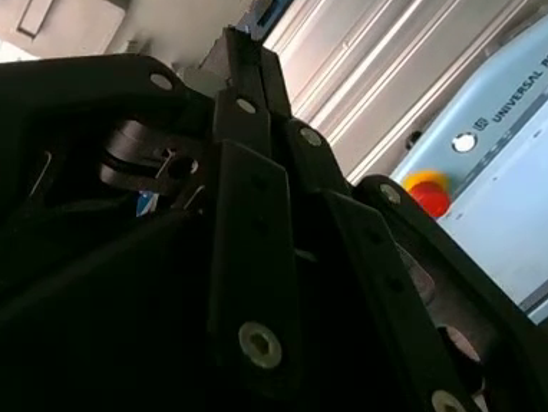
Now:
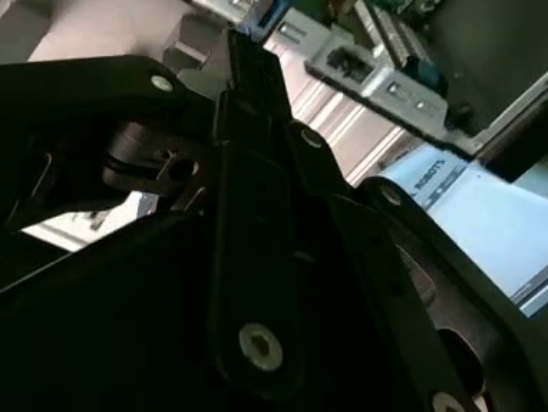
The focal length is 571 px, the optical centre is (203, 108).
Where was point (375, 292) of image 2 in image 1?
on the gripper
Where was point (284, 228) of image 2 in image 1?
on the gripper
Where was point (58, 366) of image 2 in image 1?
on the gripper
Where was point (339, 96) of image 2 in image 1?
out of view
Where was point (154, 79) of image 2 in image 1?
on the gripper
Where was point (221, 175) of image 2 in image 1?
on the gripper
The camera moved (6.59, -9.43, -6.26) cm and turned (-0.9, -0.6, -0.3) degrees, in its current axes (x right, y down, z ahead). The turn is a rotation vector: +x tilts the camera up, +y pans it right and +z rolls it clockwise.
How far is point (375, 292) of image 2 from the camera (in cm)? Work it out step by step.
Match in image 1: it moves with the camera, so can't triangulate
Estimated depth ~ 8.3 cm
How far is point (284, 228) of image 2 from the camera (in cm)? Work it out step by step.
Match in image 1: it moves with the camera, so can't triangulate
Estimated depth ~ 8.9 cm
